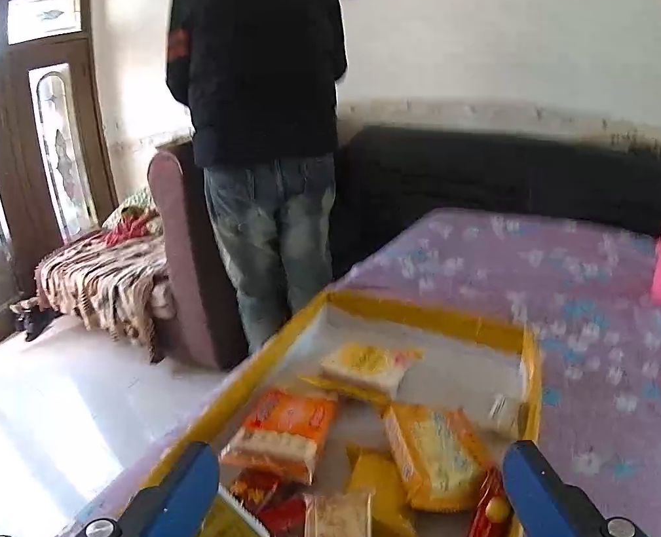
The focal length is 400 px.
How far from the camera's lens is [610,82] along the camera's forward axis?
1287mm

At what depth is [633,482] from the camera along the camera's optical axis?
0.697 feet

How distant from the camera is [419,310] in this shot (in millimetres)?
397

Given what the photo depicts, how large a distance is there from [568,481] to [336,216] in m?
1.501

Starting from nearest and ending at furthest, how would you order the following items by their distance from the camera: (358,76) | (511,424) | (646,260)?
(511,424) → (646,260) → (358,76)

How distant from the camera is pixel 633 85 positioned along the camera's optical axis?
4.044 ft

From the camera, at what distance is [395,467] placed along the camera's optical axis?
23.8cm

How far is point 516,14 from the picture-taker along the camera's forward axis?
137.5 cm

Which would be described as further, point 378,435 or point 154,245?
point 154,245

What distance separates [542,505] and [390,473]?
0.592ft

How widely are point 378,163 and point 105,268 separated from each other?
139.0 cm

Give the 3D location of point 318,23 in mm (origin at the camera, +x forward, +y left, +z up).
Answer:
(929, 43, 655)

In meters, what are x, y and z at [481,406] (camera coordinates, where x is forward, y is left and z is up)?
(0.312, -0.129, -0.115)

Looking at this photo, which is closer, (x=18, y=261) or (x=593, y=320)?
(x=593, y=320)

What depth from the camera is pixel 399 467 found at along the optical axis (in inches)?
9.21

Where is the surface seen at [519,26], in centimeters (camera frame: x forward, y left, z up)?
(139.3, -77.3, 109.7)

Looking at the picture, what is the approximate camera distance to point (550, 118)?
1483mm

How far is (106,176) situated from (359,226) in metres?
2.389

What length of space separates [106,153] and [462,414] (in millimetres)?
3431

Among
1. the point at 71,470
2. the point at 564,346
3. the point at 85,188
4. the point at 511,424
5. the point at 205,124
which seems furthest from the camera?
the point at 85,188

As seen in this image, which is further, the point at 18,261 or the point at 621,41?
the point at 18,261

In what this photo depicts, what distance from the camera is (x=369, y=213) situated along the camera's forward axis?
68.61 inches

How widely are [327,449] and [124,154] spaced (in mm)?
3262
